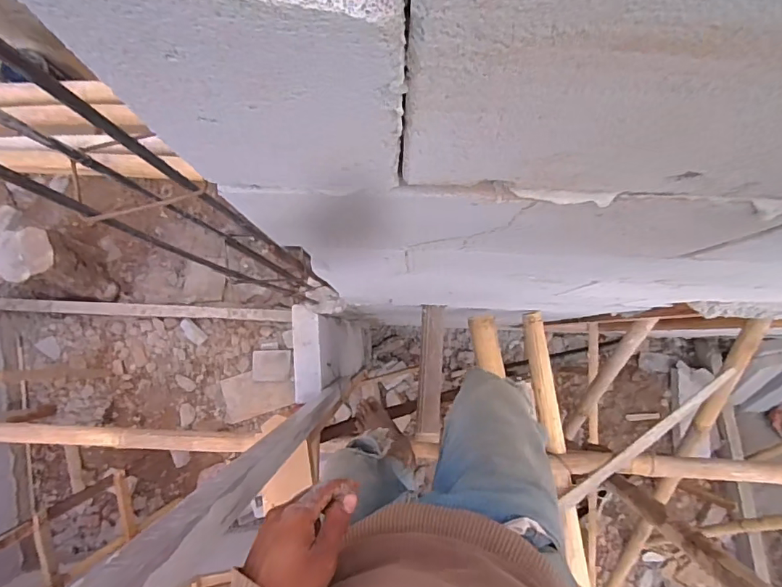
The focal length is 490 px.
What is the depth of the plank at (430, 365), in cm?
124.7
